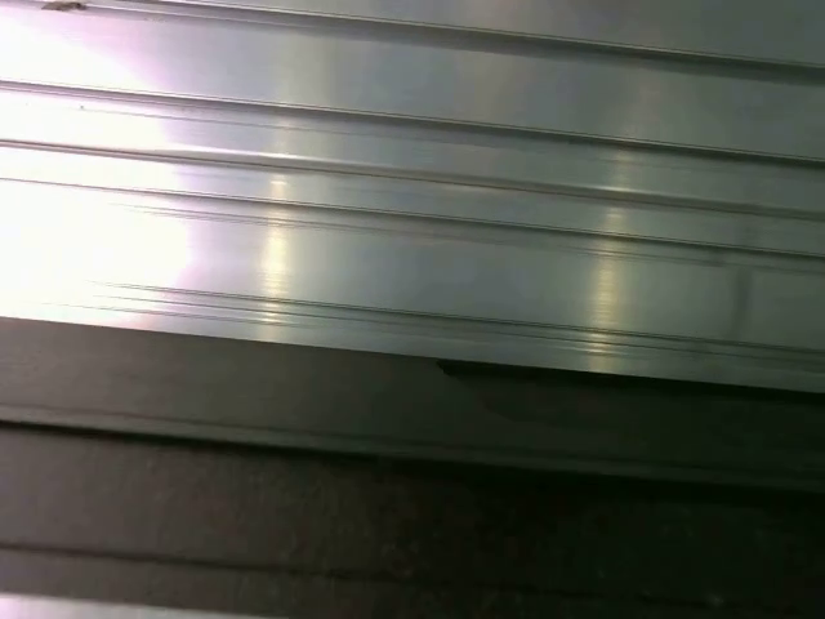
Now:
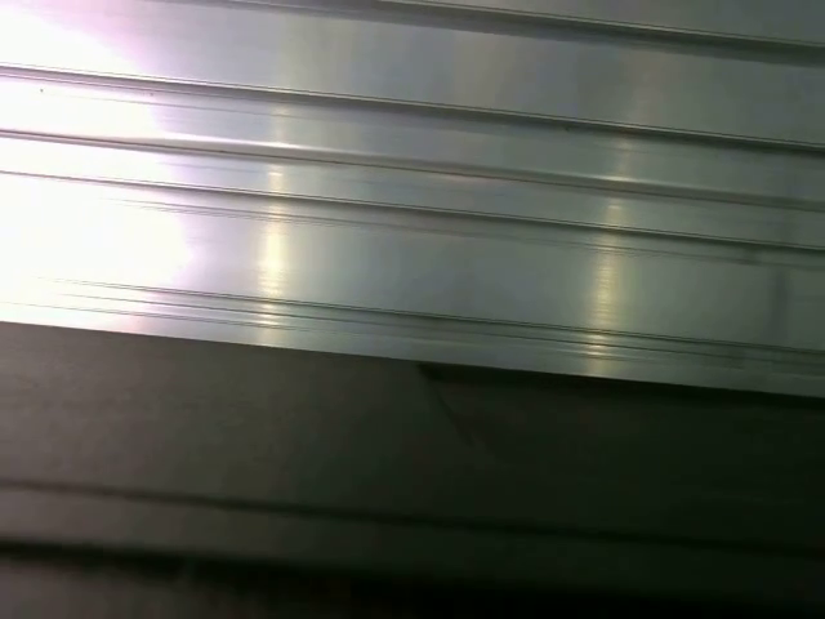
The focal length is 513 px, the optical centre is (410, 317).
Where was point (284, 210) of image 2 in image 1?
[289, 216]
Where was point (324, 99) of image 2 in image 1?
[331, 113]
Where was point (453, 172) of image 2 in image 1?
[456, 184]
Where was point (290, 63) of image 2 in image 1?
[298, 77]
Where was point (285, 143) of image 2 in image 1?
[291, 154]
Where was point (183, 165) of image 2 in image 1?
[187, 174]
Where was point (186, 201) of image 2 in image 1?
[193, 210]
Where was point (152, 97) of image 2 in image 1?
[158, 110]
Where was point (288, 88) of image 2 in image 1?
[295, 101]
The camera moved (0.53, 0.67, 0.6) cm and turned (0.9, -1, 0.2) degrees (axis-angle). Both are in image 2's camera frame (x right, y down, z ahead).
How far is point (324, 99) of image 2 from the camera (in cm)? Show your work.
In image 1: (331, 113)
Lens distortion: small
Without the rotation = (331, 113) rotated by (-0.9, 1, -0.2) degrees = (340, 123)
Shift in y = 123 − 99 = 24 px
Pixels from centre = 123 − 317 = -194 px
Depth = (focal length × move down − pixels from centre × move ahead) ÷ shift = (513 × 0.67 − (-194) × 0.6) ÷ 24 = (343.71 − (-116.4)) ÷ 24 = 460.11 ÷ 24 = 19.2 cm
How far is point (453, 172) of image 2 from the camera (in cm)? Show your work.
In image 1: (456, 184)
Lens distortion: small
Without the rotation = (456, 184) rotated by (-0.9, 1, -0.2) degrees = (464, 192)
Shift in y = 192 − 172 = 20 px
Pixels from centre = 192 − 317 = -125 px
Depth = (focal length × move down − pixels from centre × move ahead) ÷ shift = (513 × 0.67 − (-125) × 0.6) ÷ 20 = (343.71 − (-75)) ÷ 20 = 418.71 ÷ 20 = 20.9 cm
